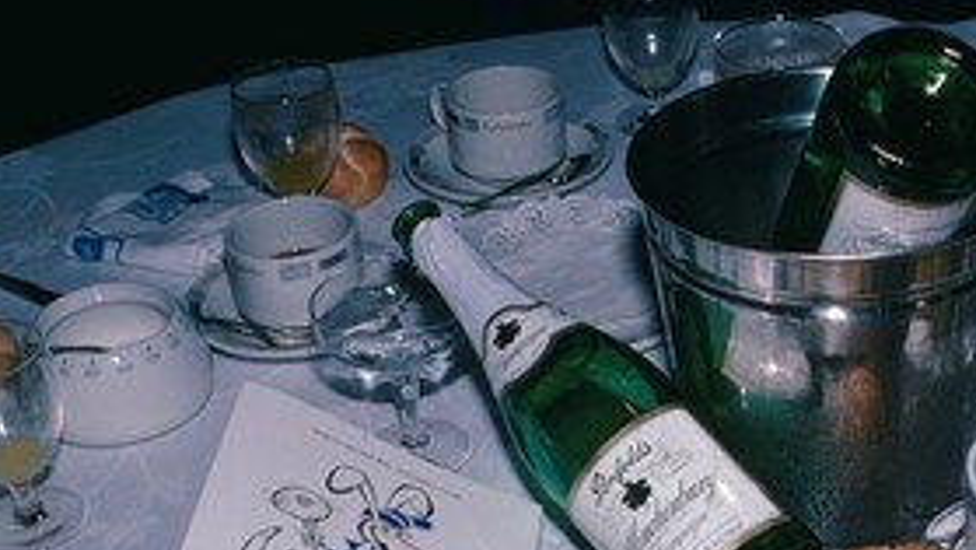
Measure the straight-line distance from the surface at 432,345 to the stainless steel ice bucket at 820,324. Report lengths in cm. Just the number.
33.1
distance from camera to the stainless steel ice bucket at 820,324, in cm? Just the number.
115.5
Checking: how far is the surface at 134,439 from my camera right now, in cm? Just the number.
138.4
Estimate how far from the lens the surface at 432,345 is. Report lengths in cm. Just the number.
140.5
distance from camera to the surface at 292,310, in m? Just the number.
1.432
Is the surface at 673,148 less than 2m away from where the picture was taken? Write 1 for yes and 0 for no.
1
